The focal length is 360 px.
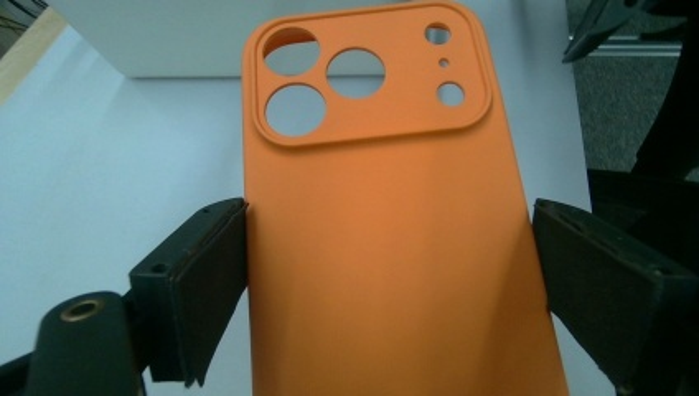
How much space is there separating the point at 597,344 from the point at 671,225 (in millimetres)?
318

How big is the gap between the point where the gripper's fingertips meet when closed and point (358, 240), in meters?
0.030

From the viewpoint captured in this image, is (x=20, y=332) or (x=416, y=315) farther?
(x=20, y=332)

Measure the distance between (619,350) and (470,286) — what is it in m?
0.029

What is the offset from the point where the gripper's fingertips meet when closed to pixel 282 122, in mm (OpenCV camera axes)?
(-61, -65, 162)

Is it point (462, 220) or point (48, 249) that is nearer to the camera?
point (462, 220)

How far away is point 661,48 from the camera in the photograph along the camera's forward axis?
100.9 cm

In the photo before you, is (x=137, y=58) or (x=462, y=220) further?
(x=137, y=58)

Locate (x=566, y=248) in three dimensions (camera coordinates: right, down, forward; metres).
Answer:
(0.045, 0.010, 0.074)

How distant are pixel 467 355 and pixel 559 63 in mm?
259

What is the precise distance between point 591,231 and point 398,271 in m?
0.040

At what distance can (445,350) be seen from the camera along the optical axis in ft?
0.257

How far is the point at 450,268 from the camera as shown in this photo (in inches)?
3.27

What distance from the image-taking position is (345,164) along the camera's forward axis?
90 mm

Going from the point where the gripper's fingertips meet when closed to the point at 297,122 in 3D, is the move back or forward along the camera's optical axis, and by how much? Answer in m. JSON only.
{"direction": "forward", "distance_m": 0.159}

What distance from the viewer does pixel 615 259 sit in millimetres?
60

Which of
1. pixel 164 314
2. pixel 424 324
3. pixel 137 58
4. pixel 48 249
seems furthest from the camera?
pixel 137 58

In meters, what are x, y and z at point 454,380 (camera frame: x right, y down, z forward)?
(0.023, 0.039, 0.077)

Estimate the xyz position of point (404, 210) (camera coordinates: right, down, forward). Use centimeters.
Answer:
(1.3, 0.3, 8.7)

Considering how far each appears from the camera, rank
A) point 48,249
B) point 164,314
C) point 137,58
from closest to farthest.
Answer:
point 164,314 < point 48,249 < point 137,58

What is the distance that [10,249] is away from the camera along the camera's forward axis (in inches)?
10.18

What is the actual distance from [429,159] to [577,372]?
0.153 meters

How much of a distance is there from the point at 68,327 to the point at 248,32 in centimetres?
24.6

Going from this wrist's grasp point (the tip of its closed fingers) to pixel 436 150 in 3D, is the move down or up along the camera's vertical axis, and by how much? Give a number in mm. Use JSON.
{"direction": "up", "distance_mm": 19}

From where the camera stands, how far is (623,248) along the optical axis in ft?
0.202

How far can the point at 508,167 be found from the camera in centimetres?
8.9

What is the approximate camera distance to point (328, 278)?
0.273 feet
